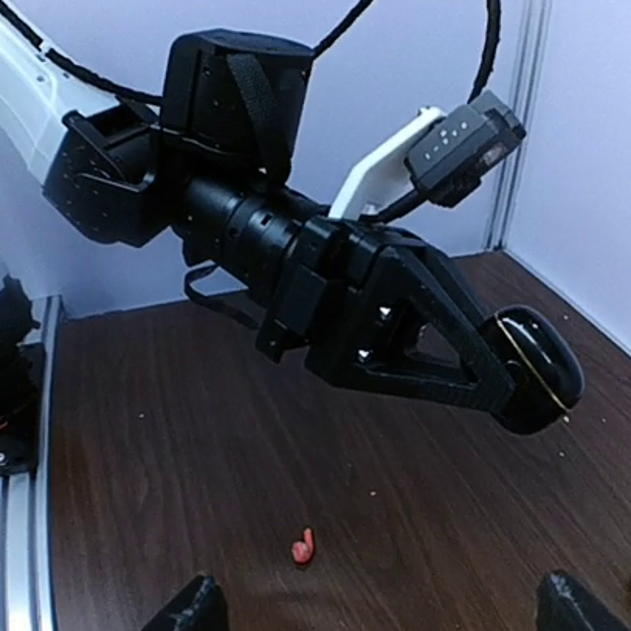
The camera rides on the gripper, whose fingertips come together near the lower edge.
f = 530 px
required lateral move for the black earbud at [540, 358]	Right.
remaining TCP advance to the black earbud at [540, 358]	12.3 centimetres.
